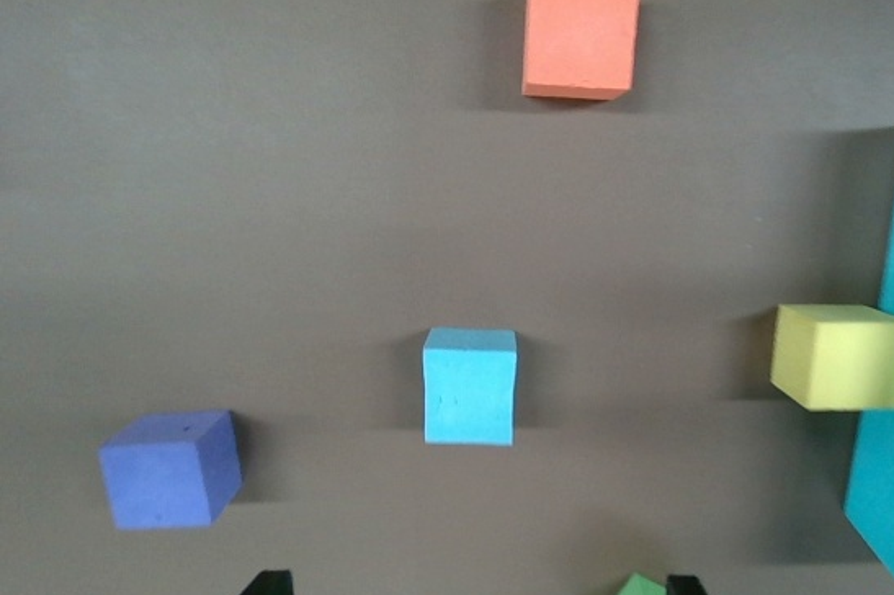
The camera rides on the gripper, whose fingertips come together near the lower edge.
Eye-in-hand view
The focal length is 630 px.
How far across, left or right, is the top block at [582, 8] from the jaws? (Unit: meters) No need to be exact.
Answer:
Right: 0.04 m
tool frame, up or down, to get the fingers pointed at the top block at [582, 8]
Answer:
Up
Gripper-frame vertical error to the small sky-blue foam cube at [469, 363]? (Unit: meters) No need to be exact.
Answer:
Up: 0.03 m
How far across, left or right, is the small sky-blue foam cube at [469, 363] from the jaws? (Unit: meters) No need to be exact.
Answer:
Left: 0.02 m
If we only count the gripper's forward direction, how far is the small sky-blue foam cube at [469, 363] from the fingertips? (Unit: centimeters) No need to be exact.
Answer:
24 cm
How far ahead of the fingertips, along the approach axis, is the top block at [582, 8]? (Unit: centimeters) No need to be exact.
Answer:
21 cm
